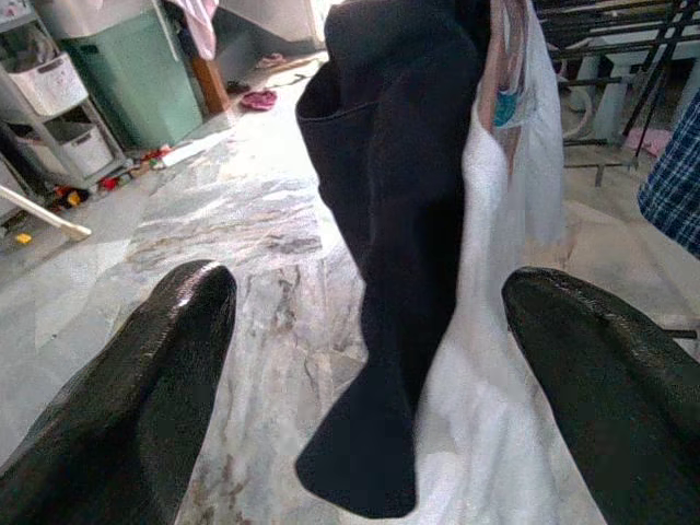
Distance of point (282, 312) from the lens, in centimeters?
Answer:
115.4 centimeters
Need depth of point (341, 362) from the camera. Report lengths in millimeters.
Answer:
1011 millimeters
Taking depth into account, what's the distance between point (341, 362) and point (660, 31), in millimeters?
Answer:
1136 millimeters
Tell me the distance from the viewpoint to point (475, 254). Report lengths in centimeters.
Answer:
15.0 centimeters
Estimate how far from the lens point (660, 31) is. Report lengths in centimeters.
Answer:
110.0 centimeters
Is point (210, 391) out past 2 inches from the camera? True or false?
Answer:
True
